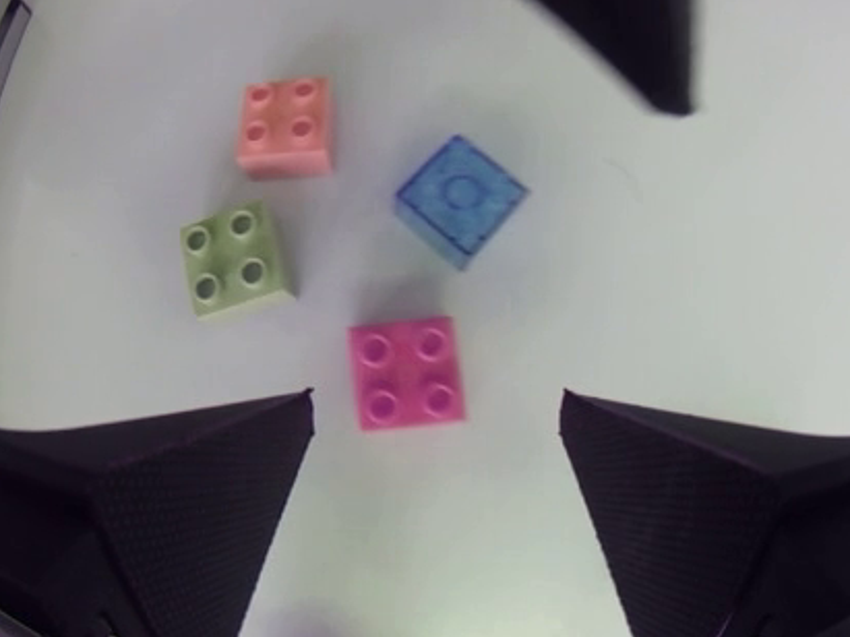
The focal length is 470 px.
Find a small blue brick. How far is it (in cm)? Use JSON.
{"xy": [458, 199], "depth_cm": 14.6}
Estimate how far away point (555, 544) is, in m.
0.143
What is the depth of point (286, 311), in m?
0.152
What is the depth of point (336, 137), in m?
0.167
